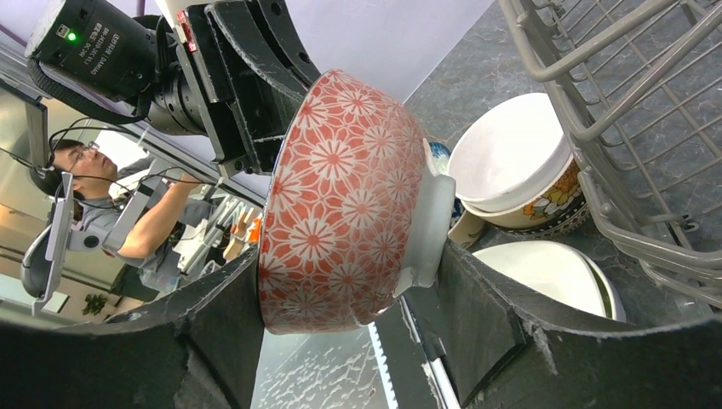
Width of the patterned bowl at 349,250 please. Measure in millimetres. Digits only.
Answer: 61
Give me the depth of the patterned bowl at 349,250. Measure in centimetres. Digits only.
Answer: 11.4
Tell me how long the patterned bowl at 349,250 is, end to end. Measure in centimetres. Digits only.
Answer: 8.9
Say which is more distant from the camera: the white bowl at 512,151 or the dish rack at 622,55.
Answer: dish rack
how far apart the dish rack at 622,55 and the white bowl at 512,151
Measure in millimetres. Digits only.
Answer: 219
